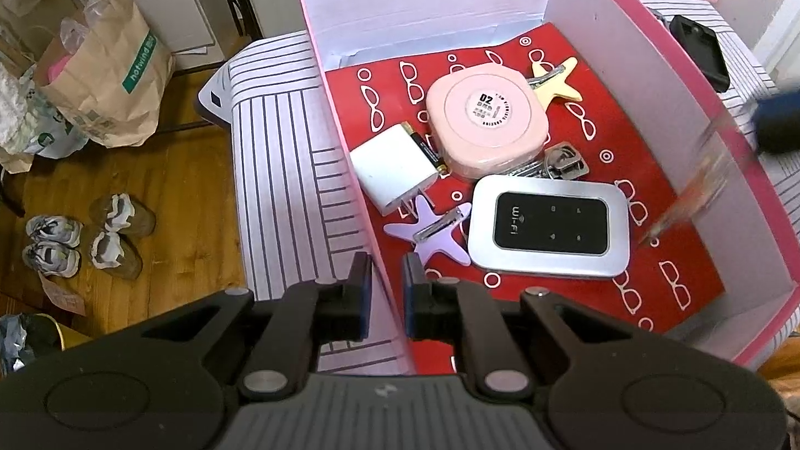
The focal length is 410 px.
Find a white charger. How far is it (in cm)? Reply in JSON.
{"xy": [394, 166], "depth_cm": 25.1}
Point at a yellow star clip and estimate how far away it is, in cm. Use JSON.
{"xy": [553, 80], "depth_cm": 27.7}
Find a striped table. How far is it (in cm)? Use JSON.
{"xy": [273, 168], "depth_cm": 28.2}
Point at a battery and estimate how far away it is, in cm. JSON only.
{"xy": [425, 145], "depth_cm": 26.6}
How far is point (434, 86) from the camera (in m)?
0.269
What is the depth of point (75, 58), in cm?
68.3
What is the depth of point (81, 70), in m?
0.707
